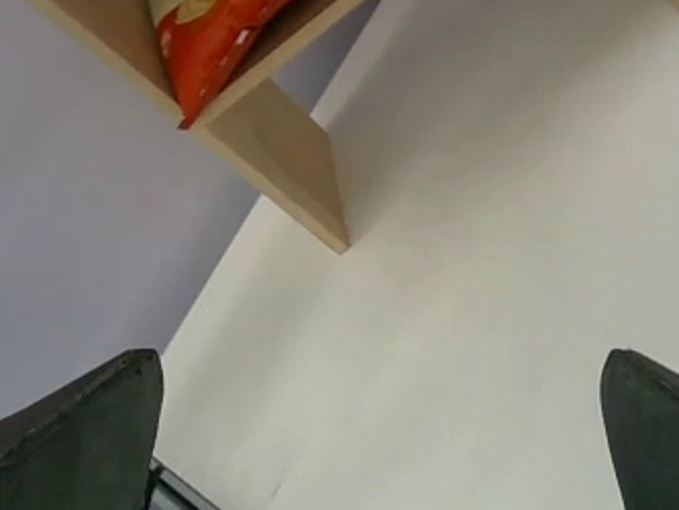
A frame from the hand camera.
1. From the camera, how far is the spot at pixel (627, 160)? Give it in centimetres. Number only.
62.5
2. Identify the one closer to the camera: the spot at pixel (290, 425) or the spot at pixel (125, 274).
spot at pixel (290, 425)
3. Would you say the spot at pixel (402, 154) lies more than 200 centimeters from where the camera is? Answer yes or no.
no
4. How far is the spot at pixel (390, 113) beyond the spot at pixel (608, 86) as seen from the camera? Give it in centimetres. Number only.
19.4
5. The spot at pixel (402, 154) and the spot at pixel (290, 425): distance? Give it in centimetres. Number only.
29.6
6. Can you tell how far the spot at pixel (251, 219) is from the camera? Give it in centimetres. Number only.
94.2
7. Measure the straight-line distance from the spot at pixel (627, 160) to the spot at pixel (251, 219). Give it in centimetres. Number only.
46.0
